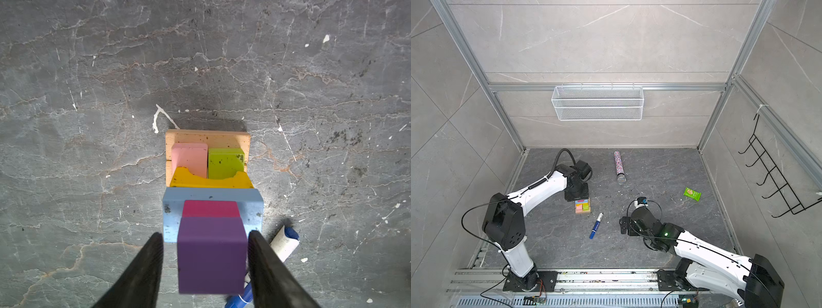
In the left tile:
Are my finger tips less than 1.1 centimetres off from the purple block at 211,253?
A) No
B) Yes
A

